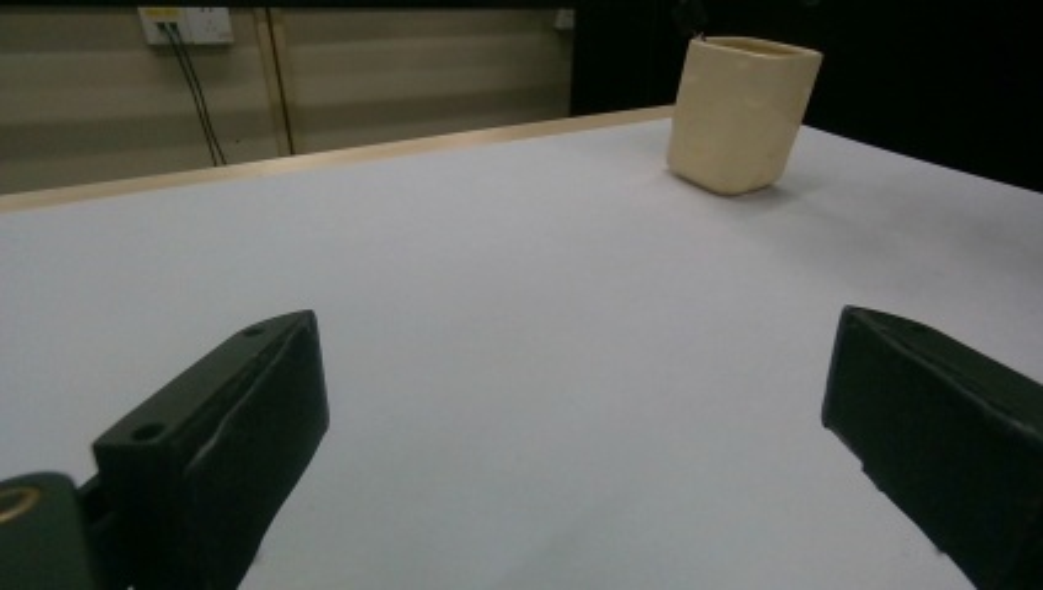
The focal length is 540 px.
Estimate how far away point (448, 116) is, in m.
1.676
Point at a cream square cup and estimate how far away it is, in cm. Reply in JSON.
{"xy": [749, 79], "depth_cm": 38.5}
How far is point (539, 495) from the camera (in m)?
0.192
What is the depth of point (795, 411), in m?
0.235
